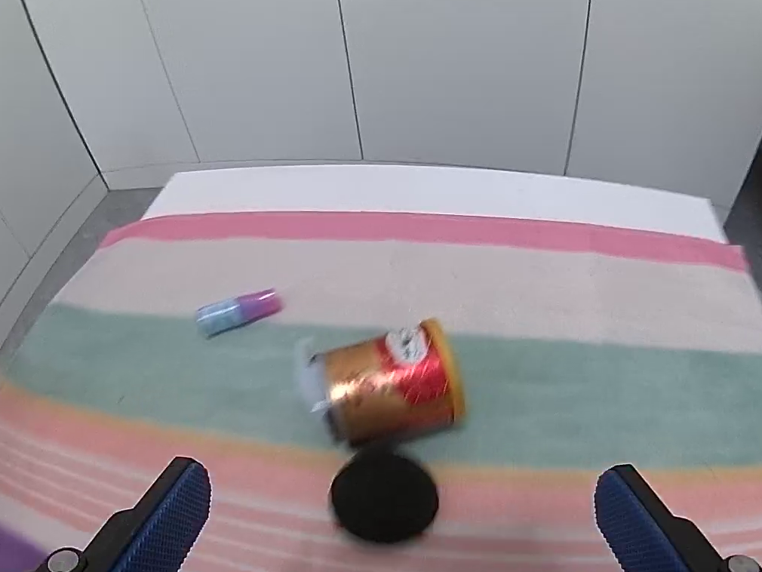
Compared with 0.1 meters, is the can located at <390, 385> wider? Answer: no
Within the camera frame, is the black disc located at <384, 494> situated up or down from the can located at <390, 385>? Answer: down
